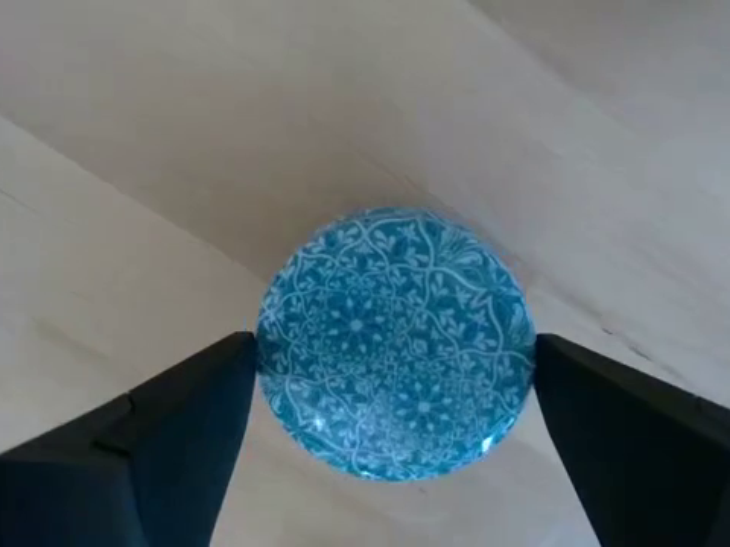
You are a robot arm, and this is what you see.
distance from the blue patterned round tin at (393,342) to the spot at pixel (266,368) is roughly 0.028 m
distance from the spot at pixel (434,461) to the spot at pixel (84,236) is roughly 0.110 m
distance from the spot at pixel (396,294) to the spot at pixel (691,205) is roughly 0.098 m
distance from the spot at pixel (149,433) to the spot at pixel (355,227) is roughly 0.060 m
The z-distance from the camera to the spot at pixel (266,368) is 0.107 m.
